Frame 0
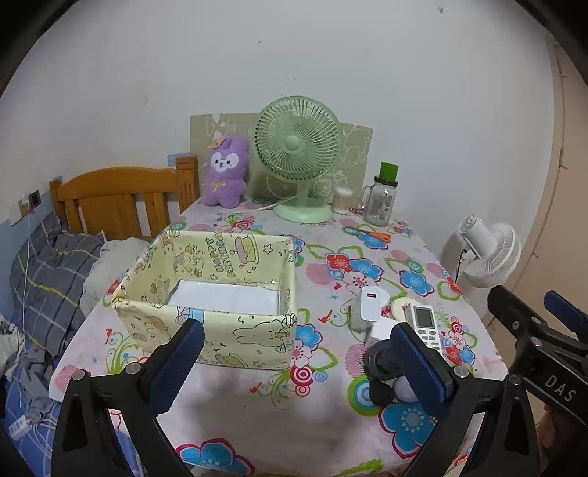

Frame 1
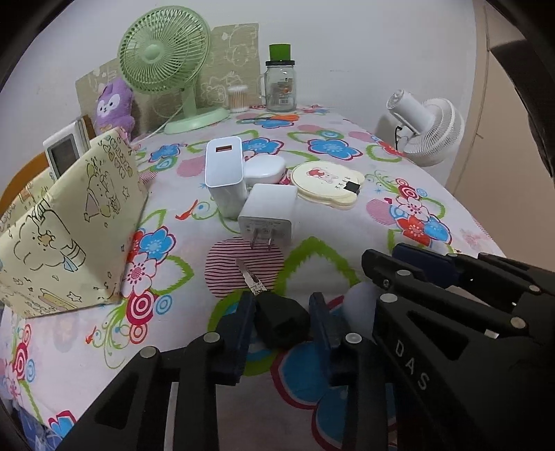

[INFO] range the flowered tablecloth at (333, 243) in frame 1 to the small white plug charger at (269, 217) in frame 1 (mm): 54
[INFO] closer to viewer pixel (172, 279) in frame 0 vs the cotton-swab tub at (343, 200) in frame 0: pixel (172, 279) in frame 0
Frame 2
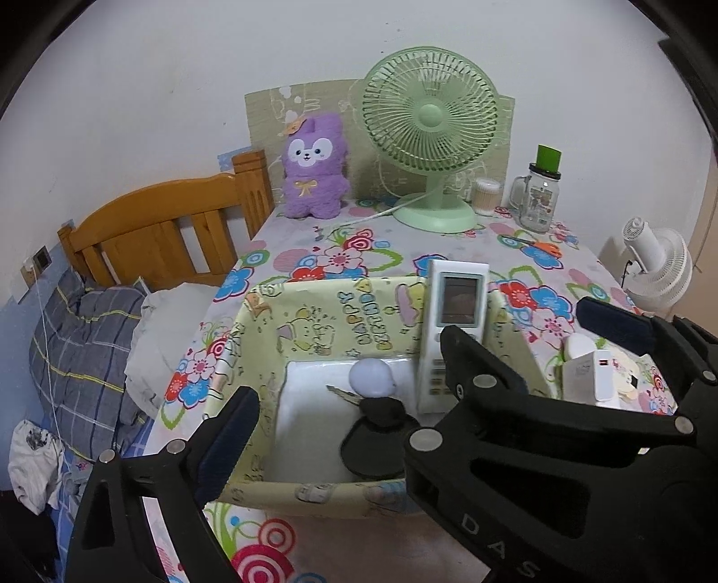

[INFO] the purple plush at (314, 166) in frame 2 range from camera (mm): 465
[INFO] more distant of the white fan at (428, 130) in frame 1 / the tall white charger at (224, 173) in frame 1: white fan
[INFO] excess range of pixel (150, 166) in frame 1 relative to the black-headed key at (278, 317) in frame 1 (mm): 177
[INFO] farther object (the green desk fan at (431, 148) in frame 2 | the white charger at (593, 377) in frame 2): green desk fan
